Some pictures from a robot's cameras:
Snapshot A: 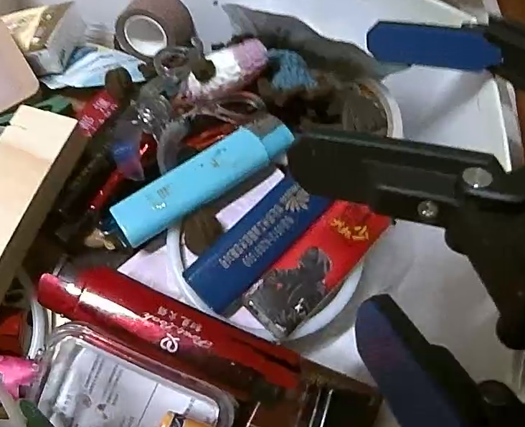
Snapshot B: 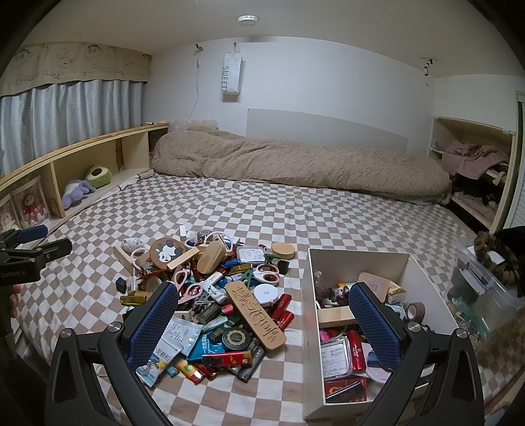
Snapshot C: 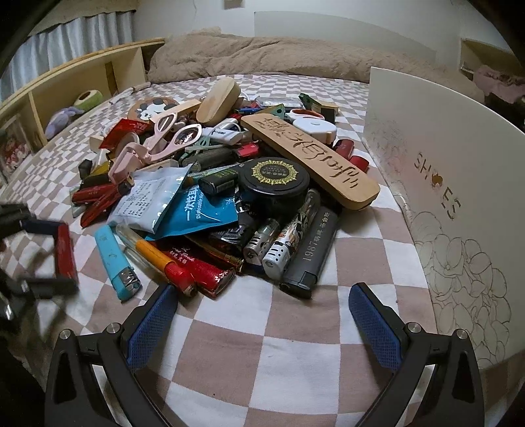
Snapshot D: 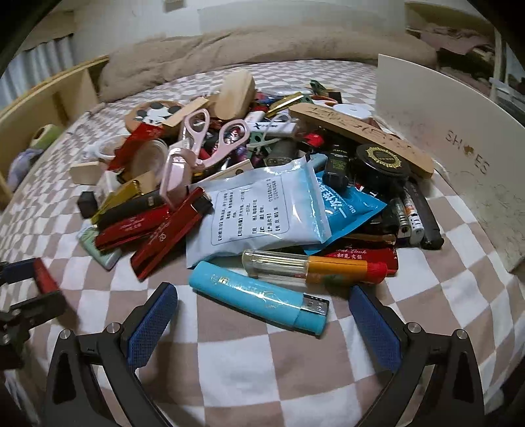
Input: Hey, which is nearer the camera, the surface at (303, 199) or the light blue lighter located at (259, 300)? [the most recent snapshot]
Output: light blue lighter located at (259, 300)
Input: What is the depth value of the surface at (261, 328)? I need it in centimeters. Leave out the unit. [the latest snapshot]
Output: 9.9
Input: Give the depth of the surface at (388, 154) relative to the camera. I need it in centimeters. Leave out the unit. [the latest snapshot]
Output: 13.6
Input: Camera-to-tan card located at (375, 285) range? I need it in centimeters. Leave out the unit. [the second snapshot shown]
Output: 37.4
